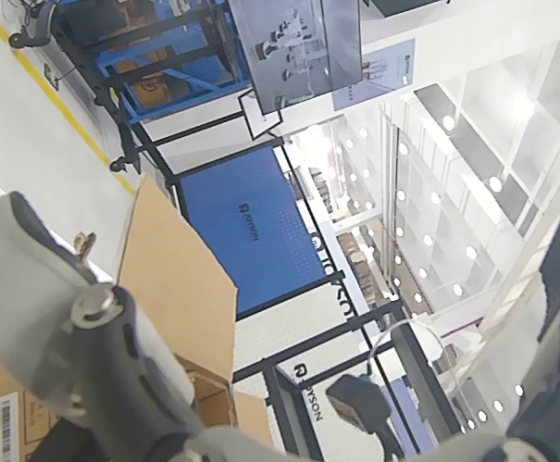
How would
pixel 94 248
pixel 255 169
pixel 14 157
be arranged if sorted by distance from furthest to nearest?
1. pixel 255 169
2. pixel 94 248
3. pixel 14 157

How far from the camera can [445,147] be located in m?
5.988

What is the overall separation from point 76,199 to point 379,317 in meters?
1.771

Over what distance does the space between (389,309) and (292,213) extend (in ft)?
8.767

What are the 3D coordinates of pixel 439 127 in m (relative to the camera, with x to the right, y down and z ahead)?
(2.262, -1.470, 6.004)

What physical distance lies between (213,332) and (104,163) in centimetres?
253.6

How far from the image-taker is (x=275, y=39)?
2738 mm

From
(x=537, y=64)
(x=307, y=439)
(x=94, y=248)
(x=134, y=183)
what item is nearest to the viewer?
(x=307, y=439)

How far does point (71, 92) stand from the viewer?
268.7cm

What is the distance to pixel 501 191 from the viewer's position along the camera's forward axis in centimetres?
596.9

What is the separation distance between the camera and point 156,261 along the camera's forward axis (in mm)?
409

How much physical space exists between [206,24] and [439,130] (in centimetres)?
434.1

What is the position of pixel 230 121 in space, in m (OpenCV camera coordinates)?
(-0.393, -0.856, 3.516)

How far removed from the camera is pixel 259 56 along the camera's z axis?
2.797 m

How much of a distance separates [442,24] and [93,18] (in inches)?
103.88

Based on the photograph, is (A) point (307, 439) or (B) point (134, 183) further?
(B) point (134, 183)

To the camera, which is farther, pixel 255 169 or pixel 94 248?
pixel 255 169

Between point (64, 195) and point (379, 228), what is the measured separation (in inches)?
204.29

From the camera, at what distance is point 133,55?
110.17 inches

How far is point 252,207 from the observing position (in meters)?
3.822

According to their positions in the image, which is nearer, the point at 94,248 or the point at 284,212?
the point at 94,248

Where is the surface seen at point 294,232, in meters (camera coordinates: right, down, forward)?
(0.122, 0.013, 3.637)

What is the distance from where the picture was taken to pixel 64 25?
2.366m
